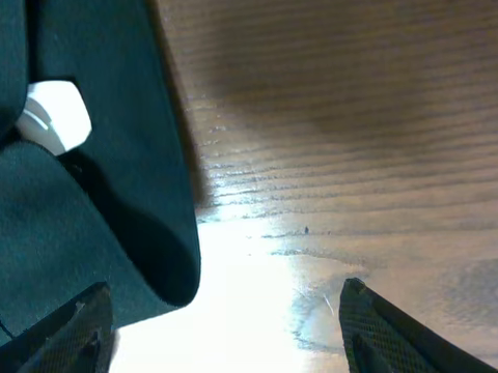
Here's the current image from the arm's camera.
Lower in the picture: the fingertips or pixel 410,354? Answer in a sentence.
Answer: In the picture, pixel 410,354 appears lower than the fingertips.
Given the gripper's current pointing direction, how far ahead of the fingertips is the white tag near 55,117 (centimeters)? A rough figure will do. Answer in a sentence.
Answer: The gripper's remaining advance to be level with the white tag near 55,117 is 8 cm.
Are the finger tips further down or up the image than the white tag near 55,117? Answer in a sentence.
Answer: In the image, the finger tips appear further down.
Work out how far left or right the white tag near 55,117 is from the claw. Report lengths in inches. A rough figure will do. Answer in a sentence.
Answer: The left/right gap between the gripper fingers and the white tag near 55,117 measures 3 in left.
